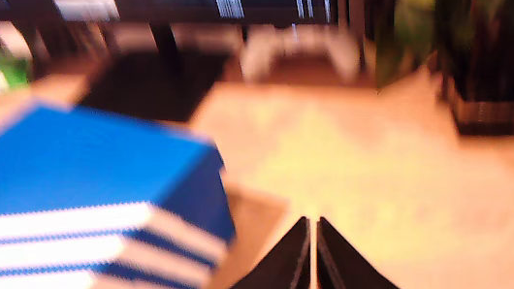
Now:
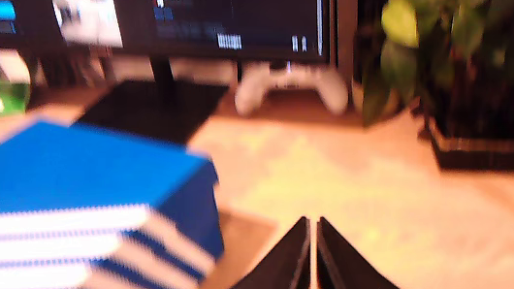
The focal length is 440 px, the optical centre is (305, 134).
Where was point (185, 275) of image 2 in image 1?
[196, 266]
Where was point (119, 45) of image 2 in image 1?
[115, 13]
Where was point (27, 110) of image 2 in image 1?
[31, 82]
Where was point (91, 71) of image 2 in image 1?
[92, 38]
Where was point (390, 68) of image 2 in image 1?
[404, 26]
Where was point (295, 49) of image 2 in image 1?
[300, 10]
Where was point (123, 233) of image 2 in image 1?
[128, 232]
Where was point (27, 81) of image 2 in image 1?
[27, 56]
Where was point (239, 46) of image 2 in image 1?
[239, 9]
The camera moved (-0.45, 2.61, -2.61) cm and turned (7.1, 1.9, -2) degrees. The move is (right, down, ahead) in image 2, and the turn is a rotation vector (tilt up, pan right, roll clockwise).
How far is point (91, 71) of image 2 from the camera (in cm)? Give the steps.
Match in image 1: (92, 38)
Lens distortion: small
Without the rotation = (92, 38) rotated by (-7.1, -1.9, 2) degrees = (81, 85)
Disparity in y = 85 − 71 = 14 px
Pixels from centre = 85 − 134 = -49 px
Depth = (focal length × move down − pixels from centre × move ahead) / disparity = (440 × 2.61 − (-49) × (-2.61)) / 14 = (1148.4 − 127.89) / 14 = 1020.51 / 14 = 72.9 cm
